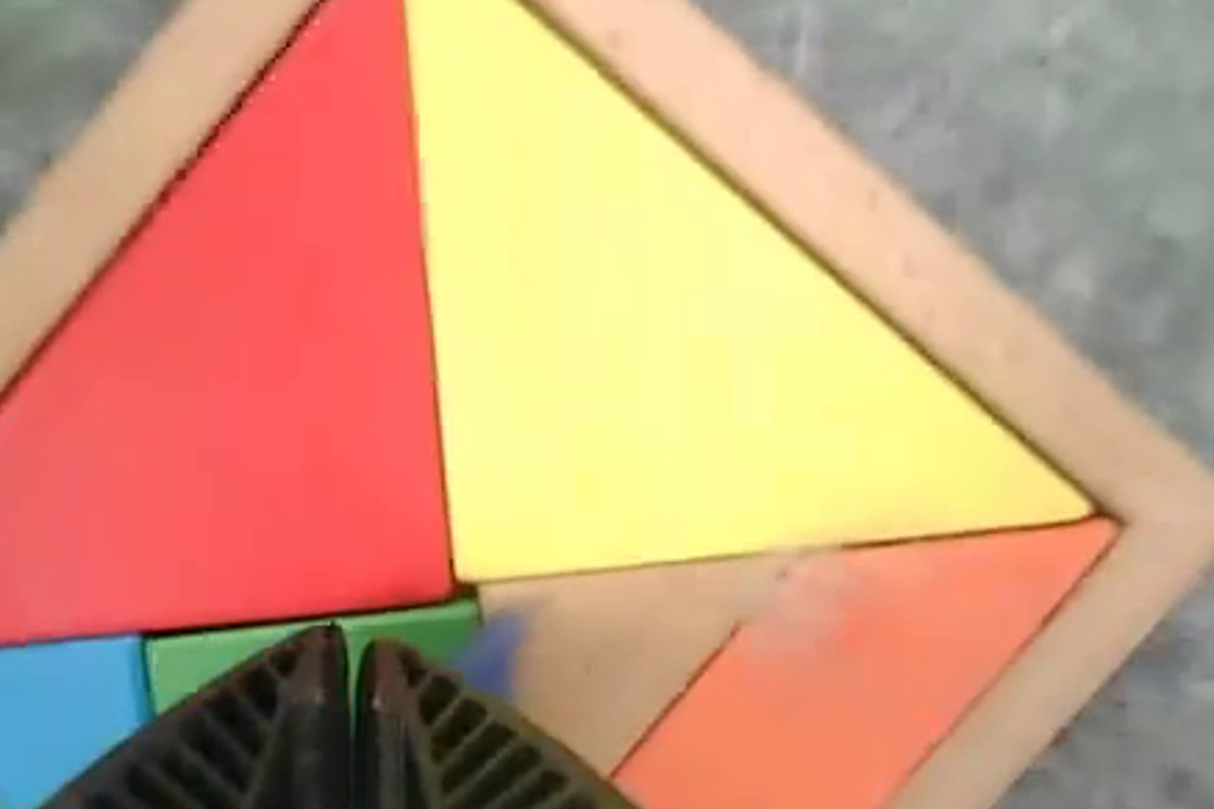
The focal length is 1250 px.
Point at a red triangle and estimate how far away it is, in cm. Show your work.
Position in the image: (212, 454)
Endpoints: (92, 290), (450, 580)
Span in the image = √((450 − 92)² + (580 − 290)²) = 461 px
True span ≈ 4.8 cm
Distance = focal length × true span / span in the image = 1250 × 4.8 / 461 = 13.0 cm
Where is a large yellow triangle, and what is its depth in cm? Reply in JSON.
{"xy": [662, 387], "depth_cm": 13.2}
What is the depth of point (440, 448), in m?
0.13
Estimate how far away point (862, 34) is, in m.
0.14
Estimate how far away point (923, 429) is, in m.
0.13
